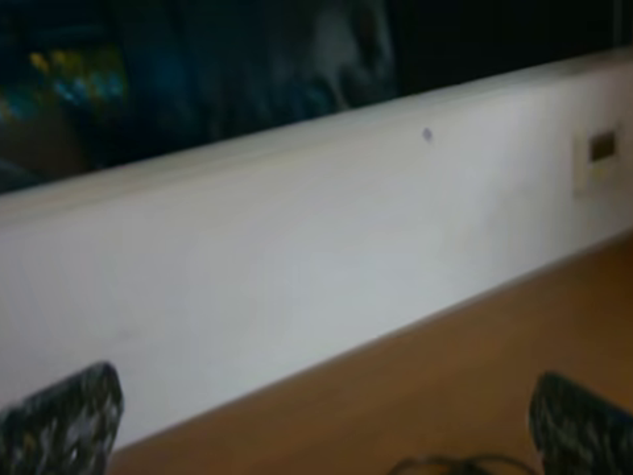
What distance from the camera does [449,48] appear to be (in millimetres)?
706

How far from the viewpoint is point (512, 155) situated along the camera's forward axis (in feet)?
2.556

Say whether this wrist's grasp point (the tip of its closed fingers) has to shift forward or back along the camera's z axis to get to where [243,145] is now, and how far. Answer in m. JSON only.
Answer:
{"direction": "forward", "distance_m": 0.513}

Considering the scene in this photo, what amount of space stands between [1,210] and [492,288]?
818 mm

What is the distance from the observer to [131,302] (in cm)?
61.3

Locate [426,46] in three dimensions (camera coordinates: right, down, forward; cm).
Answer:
(18.1, -31.2, 69.1)

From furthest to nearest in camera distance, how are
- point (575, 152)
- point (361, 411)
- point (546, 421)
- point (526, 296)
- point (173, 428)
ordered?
point (575, 152) > point (526, 296) > point (173, 428) > point (361, 411) > point (546, 421)

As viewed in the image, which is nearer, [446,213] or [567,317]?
[567,317]

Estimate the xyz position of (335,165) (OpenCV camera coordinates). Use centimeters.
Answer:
(3.0, -11.1, 66.4)

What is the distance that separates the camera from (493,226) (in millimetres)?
815

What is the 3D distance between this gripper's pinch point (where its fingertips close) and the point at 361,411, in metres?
0.531

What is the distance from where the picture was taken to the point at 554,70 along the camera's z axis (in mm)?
764

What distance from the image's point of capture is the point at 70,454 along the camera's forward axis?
80 millimetres

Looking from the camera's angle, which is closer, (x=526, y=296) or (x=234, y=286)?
(x=234, y=286)

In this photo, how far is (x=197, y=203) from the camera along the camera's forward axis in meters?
0.607

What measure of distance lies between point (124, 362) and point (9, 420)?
0.628 meters

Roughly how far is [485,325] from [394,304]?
16.2cm

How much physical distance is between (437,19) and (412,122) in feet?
0.567

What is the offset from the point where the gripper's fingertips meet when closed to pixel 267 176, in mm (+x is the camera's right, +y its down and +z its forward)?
(-75, -124, 536)

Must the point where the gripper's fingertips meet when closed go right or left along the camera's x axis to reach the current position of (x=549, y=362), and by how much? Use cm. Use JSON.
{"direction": "right", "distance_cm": 32.9}

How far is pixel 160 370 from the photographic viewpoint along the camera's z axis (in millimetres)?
655

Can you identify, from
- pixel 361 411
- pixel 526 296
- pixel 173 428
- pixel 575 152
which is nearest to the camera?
pixel 361 411

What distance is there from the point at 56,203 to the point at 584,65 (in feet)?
3.019

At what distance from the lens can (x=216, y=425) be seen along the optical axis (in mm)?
615

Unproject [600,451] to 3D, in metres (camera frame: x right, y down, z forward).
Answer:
(0.050, 0.038, 0.072)

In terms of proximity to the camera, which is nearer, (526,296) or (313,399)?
(313,399)

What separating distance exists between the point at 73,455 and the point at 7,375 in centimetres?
63.2
